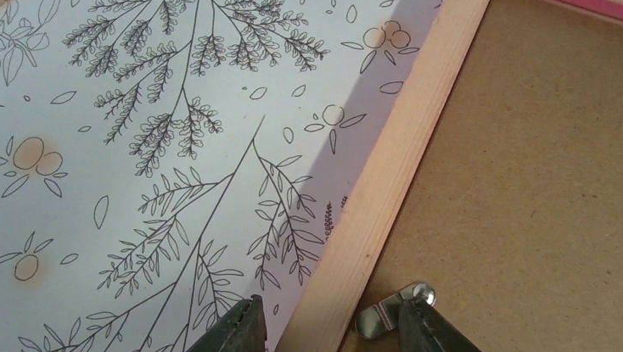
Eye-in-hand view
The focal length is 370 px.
- Tell me the distance from the camera to the point at [121, 234]. (in centimeters)
- 12.5 cm
- Could you estimate how far the point at [90, 160] is from the camera, in centimeters?
- 13.5 cm
- Could you estimate how far the point at [504, 164] is from the camera, in centimeters?
- 11.0 cm
- what depth is the point at [558, 326] at
(in centimeters)
- 9.6 cm
- Camera-to-point at [133, 211] range, in centimeters?
- 12.7 cm
- What's the camera depth reading for the point at [227, 324], in centimeters?
- 7.5 cm
